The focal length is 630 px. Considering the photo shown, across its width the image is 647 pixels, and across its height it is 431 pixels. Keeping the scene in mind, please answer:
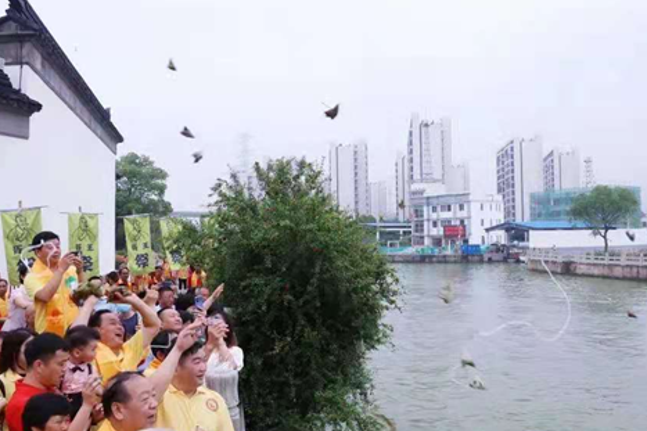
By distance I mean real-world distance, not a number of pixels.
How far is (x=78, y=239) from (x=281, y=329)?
5.28 metres

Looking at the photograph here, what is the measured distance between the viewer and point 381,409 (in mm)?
11343

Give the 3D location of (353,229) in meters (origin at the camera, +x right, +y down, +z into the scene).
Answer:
(0.34, 0.15, 6.88)

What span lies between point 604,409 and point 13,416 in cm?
1105

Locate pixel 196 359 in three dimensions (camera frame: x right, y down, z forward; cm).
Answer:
(-66, 75, 327)

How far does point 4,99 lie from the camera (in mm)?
9038

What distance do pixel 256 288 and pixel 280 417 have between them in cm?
127

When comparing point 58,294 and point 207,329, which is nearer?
point 207,329

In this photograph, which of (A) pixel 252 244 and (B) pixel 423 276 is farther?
(B) pixel 423 276

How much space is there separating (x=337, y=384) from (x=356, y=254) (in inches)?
53.1

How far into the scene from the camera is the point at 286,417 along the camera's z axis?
604 cm

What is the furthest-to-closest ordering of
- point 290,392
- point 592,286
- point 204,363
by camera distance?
point 592,286 → point 290,392 → point 204,363

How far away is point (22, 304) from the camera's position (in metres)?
4.83

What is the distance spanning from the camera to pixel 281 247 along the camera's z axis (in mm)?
6425

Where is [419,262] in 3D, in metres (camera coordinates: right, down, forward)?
(9.93, 4.90, 64.79)

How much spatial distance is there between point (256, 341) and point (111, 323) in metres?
2.40

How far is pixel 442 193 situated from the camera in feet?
257

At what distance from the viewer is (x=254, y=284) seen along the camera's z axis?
6.39 metres

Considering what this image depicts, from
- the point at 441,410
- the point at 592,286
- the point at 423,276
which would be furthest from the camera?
the point at 423,276

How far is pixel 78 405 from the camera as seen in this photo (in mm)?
3394

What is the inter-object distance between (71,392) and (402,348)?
14210 millimetres

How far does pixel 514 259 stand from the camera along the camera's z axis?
2344 inches

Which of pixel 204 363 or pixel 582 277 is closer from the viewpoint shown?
pixel 204 363
